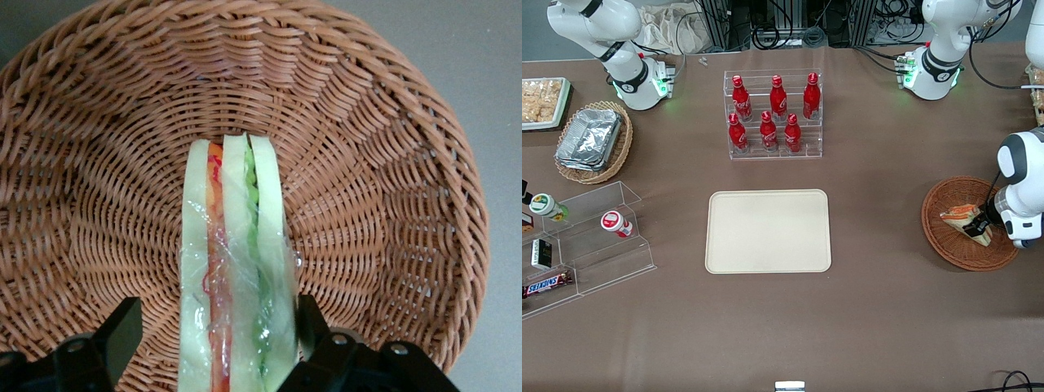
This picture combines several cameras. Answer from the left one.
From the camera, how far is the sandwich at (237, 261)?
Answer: 143 millimeters
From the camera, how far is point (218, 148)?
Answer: 174 millimeters
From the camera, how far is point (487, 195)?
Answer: 216 millimeters
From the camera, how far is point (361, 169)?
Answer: 199 millimeters
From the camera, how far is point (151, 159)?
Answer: 200 millimeters
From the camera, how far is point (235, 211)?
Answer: 153 millimeters
